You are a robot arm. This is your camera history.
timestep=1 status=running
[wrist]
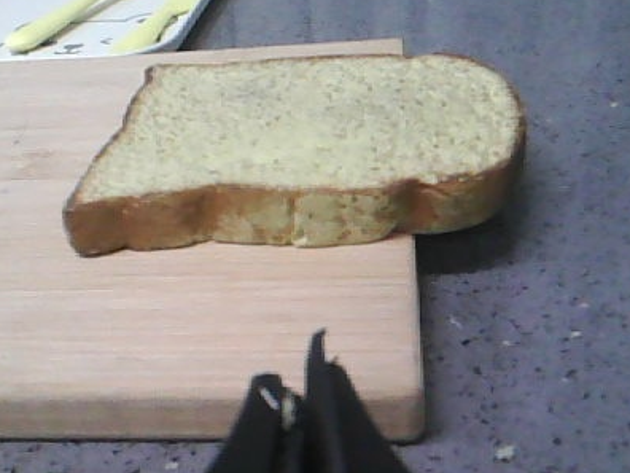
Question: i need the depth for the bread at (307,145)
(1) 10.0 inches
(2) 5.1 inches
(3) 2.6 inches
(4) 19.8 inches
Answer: 1

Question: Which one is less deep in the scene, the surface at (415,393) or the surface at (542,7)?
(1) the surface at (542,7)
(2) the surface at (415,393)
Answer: 2

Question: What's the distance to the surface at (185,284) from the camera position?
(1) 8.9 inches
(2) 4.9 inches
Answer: 1

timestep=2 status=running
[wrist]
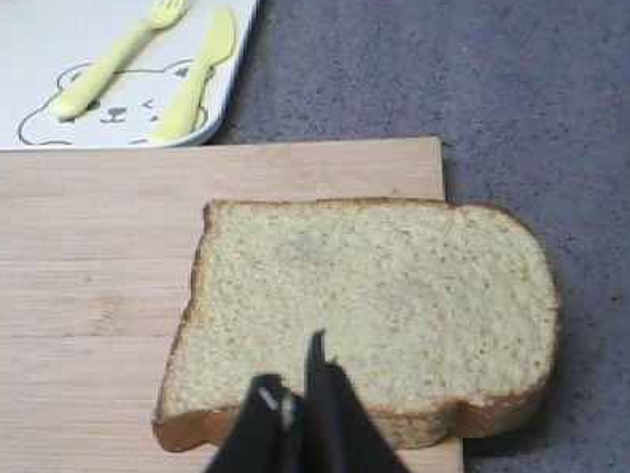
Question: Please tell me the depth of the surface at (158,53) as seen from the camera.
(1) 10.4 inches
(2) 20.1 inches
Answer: 2

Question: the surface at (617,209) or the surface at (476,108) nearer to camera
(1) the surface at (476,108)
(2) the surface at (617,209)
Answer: 2

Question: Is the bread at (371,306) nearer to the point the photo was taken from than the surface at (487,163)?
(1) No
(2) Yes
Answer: 2

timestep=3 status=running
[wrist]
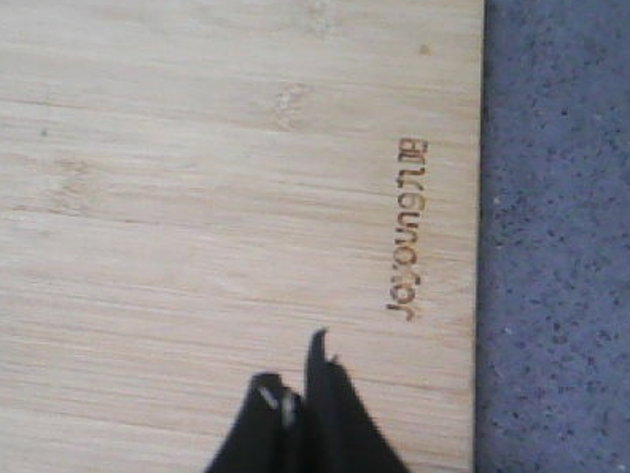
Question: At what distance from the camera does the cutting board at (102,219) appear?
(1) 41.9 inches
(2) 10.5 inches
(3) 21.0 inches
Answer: 2

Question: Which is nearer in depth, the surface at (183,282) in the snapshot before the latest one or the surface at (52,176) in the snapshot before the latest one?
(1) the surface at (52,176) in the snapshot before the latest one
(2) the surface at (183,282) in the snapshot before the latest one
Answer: 2

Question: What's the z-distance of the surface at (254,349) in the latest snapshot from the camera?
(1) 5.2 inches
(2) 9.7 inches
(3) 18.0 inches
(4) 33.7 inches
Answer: 2

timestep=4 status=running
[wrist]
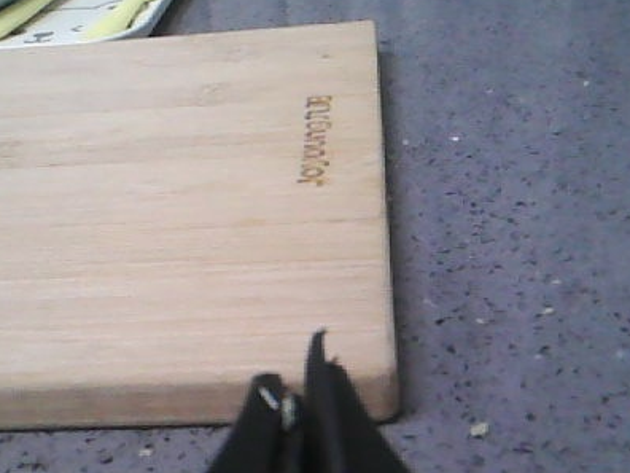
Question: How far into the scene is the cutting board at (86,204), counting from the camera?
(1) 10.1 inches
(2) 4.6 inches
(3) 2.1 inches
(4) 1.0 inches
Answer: 1

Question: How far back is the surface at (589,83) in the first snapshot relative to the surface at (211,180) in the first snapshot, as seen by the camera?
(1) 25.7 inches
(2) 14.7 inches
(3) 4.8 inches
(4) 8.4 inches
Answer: 3

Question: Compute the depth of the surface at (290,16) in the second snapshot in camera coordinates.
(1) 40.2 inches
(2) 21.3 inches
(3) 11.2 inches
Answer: 2

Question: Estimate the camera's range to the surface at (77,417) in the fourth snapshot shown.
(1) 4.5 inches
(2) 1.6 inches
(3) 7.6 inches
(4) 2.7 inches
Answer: 3

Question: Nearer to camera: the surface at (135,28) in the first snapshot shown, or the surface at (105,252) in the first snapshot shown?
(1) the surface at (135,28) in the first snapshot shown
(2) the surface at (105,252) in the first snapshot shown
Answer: 2

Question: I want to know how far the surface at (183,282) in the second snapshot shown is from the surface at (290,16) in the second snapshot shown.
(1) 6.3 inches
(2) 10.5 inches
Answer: 2

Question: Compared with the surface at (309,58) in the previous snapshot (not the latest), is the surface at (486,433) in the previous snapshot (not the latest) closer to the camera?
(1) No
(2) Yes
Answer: 2

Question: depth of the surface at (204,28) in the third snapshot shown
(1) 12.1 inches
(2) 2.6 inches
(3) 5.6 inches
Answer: 1

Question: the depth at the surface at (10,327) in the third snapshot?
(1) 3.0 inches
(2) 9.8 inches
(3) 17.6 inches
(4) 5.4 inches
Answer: 2

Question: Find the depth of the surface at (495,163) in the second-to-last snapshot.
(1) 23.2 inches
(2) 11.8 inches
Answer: 2

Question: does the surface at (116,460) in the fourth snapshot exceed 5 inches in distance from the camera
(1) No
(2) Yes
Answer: 2

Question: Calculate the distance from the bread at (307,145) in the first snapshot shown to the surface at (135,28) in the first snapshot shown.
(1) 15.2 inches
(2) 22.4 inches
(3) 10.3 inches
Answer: 3

